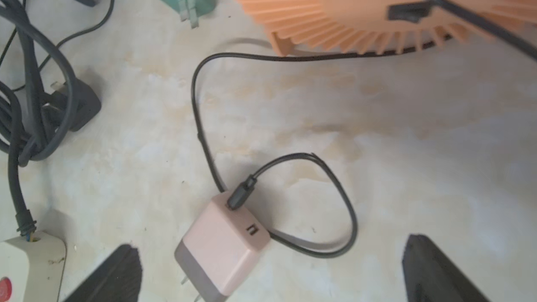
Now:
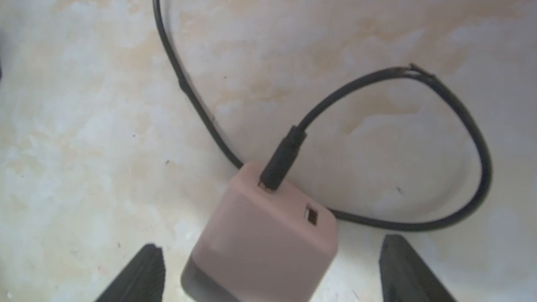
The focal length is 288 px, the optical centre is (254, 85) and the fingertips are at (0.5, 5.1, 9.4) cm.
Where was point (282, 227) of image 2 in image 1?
[232, 232]
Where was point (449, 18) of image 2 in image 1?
[355, 128]
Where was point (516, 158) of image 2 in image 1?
[380, 224]
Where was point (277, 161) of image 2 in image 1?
[238, 193]
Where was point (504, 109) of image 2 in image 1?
[378, 191]
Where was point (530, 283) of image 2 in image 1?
out of view
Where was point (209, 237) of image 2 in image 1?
[192, 231]
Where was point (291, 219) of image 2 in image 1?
[237, 229]
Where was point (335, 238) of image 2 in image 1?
[263, 246]
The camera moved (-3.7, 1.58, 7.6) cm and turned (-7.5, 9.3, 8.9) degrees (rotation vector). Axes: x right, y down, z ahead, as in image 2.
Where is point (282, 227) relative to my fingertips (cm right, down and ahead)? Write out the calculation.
Same point in image 1: (232, 232)
Lens distortion: small
Without the rotation = (232, 232) rotated by (7.5, -9.3, -8.9) degrees = (206, 195)
Disparity in x = 206 - 282 = -76 px
Pixels from centre = 206 - 254 = -48 px
Depth = (focal length * move right - pixels from centre * move ahead) / disparity = (288 * (-3.7) - (-48) * 7.6) / (-76) = (-1065.6 - (-364.8)) / (-76) = -700.8 / (-76) = 9.2 cm
Right of the camera ~ 0.9 cm
Down from the camera ~ 4.3 cm
From the fingertips = (right, down, depth) - fingertips = (0.9, 4.3, 9.2) - (0.5, 5.1, 9.4) = (0.4, -0.8, -0.2) cm
Between the fingers? yes
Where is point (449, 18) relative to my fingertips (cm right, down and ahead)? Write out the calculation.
Same point in image 1: (355, 128)
Lens distortion: small
Without the rotation = (355, 128) rotated by (7.5, -9.3, -8.9) degrees = (307, 77)
Disparity in x = 307 - 449 = -142 px
Pixels from centre = 307 - 254 = 53 px
Depth = (focal length * move right - pixels from centre * move ahead) / disparity = (288 * (-3.7) - 53 * 7.6) / (-142) = (-1065.6 - 402.8) / (-142) = -1468.4 / (-142) = 10.3 cm
Right of the camera = (x - centre x) * depth / focal length = (449 - 254) * 10.3 / 288 = 7.0 cm
Down from the camera = (y - centre y) * depth / focal length = (18 - 85) * 10.3 / 288 = -2.4 cm
From the fingertips = (right, down, depth) - fingertips = (7.0, -2.4, 10.3) - (0.5, 5.1, 9.4) = (6.5, -7.5, 0.9) cm
Between the fingers? no
